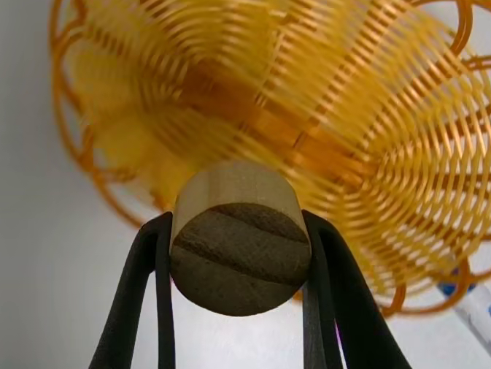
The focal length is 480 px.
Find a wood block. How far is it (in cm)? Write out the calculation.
Pixel: (240, 258)
Endpoints: (240, 161), (240, 316)
Span in the image = 316 - 161 = 155 px
Physical span ≈ 3.5 cm
Distance from the camera = focal length * physical span / span in the image = 480 * 3.5 / 155 = 10.8 cm
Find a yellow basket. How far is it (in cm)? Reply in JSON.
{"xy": [420, 168], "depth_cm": 18.1}
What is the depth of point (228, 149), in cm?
18.9
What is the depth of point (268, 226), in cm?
9.6
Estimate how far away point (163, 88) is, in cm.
18.2
